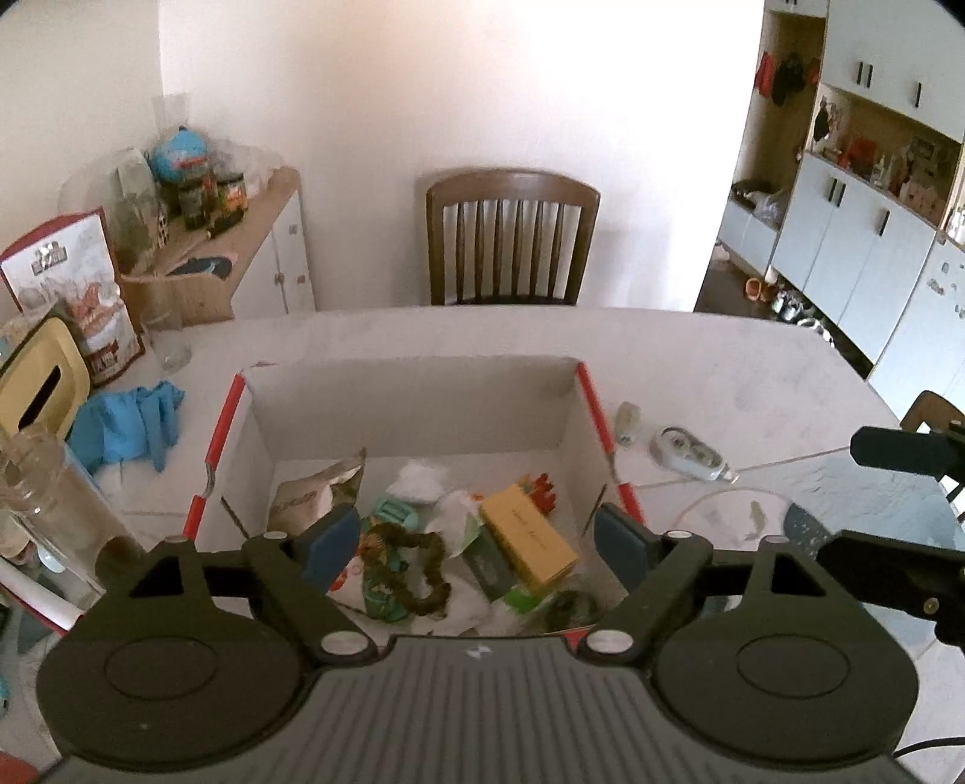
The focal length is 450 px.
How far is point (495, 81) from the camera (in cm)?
90.3
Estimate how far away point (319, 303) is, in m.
1.250
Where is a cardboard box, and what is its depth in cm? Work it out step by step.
Location: (537, 551)
Endpoints: (506, 551), (546, 519)
Size in the image = √((546 − 506)² + (551 − 519)²) = 51 px
Actual size ≈ 3.3 cm
Distance from the camera = focal length × actual size ÷ size in the image = 450 × 3.3 ÷ 51 = 29.1 cm
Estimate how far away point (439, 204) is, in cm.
100.6
